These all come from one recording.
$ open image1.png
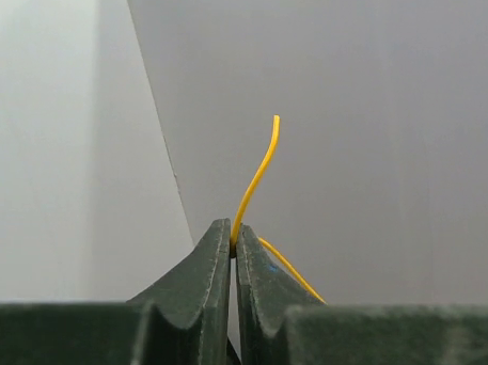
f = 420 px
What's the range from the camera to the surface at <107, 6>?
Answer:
Around 653 mm
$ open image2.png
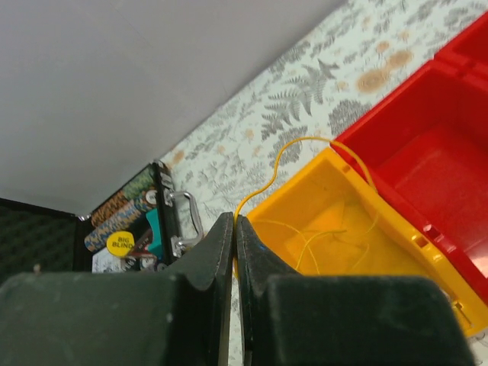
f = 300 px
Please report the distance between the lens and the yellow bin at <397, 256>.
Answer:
Around 284 mm
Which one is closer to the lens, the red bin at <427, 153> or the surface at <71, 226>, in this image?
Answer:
The red bin at <427, 153>
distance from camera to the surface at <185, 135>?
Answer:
Around 584 mm
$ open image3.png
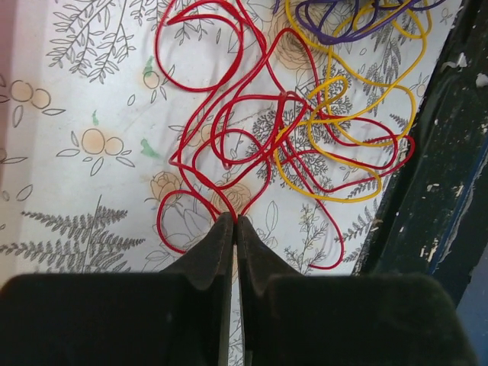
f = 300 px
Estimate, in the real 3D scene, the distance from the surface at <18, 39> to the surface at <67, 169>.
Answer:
Around 60 mm
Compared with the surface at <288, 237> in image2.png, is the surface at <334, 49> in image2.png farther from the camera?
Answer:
Yep
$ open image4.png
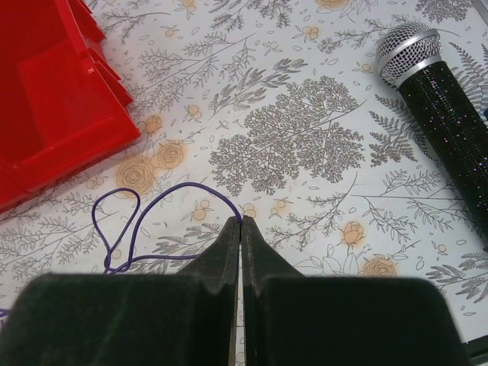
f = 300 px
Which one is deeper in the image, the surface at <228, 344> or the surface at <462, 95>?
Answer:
The surface at <462, 95>
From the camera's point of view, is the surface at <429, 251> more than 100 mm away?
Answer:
Yep
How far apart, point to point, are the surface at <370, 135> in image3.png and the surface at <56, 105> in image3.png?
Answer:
Around 189 mm
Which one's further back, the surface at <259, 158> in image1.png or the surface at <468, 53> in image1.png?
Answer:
The surface at <259, 158> in image1.png
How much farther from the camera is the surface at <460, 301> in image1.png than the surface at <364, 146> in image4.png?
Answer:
442 mm
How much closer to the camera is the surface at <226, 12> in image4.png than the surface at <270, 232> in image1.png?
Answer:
437 mm
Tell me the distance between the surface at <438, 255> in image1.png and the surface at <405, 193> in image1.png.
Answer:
Around 123 mm
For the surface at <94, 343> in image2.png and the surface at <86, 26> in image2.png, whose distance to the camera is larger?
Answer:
The surface at <86, 26> in image2.png
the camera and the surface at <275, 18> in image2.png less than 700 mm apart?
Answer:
Yep
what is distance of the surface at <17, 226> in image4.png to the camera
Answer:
Around 304 mm
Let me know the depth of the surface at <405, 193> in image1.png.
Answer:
Around 683 mm
